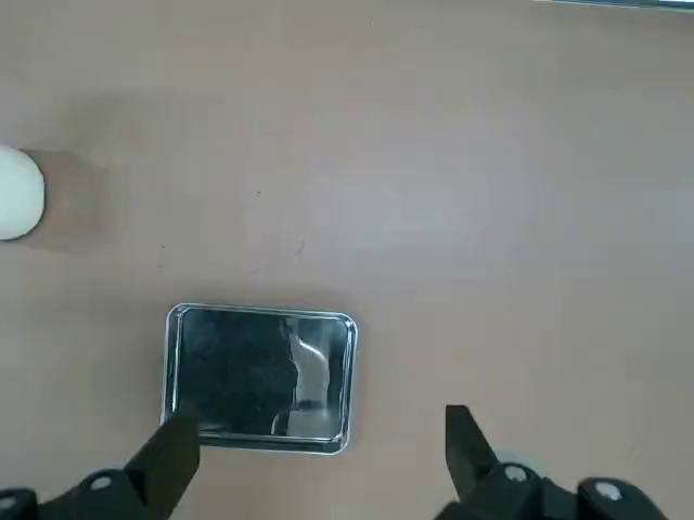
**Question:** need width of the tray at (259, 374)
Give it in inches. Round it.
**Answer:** The breadth of the tray at (259, 374) is about 10 inches.

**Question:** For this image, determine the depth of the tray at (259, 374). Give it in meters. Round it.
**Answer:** The tray at (259, 374) sits 0.59 meters from the camera.

